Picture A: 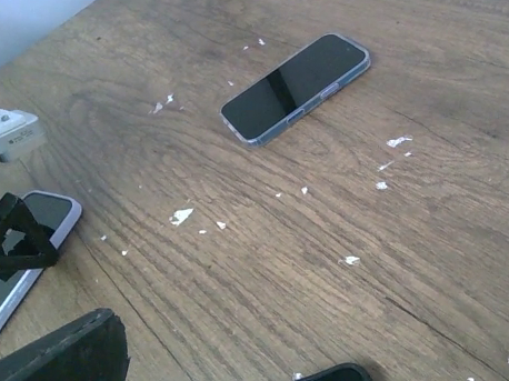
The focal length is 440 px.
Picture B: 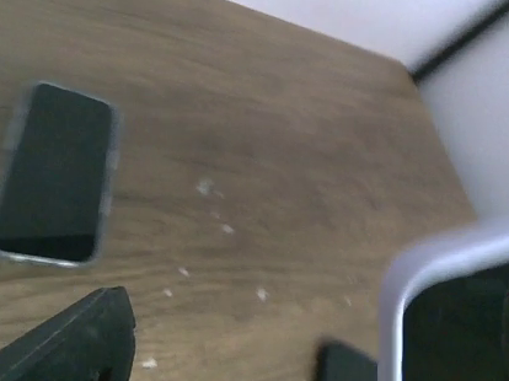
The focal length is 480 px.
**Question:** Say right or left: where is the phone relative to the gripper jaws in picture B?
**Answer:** left

